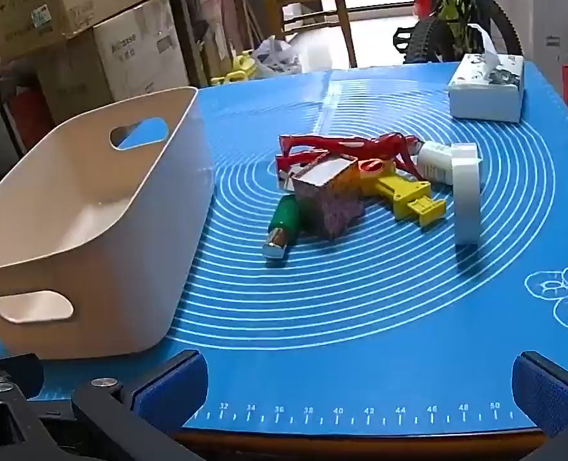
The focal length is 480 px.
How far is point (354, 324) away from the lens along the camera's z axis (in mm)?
345

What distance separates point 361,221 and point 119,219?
23.1 cm

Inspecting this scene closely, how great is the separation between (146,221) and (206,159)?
0.178 m

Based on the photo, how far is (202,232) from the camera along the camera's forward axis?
48.9 cm

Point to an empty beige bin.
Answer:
(101,244)

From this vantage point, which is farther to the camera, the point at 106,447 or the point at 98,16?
the point at 98,16

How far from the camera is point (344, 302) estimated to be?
36.4 cm

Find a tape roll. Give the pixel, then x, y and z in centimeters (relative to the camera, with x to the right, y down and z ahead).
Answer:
[466,199], at (13.5, -2.4, 33.8)

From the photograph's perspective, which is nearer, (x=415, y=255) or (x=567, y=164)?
(x=415, y=255)

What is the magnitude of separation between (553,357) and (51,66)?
128.8cm

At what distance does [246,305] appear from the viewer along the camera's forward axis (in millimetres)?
389

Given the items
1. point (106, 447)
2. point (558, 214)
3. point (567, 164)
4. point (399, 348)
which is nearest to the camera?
point (106, 447)

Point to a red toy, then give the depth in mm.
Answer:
(350,147), 440 mm

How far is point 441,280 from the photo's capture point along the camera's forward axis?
359mm

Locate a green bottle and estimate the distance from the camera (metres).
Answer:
[282, 225], 0.435 metres

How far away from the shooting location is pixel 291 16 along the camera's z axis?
233.5cm

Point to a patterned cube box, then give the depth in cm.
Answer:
(328, 199), 41.2 cm

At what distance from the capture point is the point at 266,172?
566mm

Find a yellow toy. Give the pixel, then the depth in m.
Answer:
(410, 194), 0.425 m

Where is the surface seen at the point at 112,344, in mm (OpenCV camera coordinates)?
(-136, 86, 351)

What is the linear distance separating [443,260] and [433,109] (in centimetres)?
31.3

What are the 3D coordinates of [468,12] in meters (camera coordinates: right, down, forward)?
(0.462, -0.582, 1.098)

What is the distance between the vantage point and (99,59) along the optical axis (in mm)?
1086
